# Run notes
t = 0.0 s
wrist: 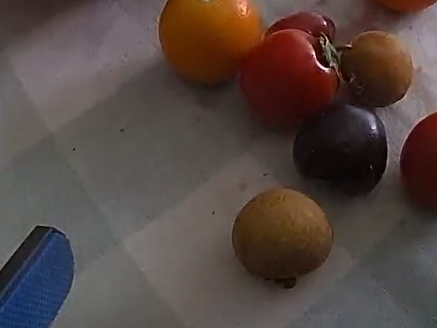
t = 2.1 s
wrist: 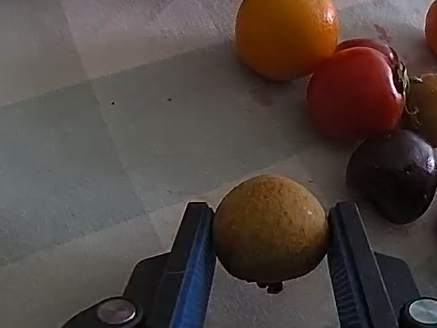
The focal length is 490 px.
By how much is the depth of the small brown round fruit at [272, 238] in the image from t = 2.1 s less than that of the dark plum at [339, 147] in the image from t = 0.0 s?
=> 40 millimeters
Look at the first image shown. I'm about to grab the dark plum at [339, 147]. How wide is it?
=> 29 millimeters
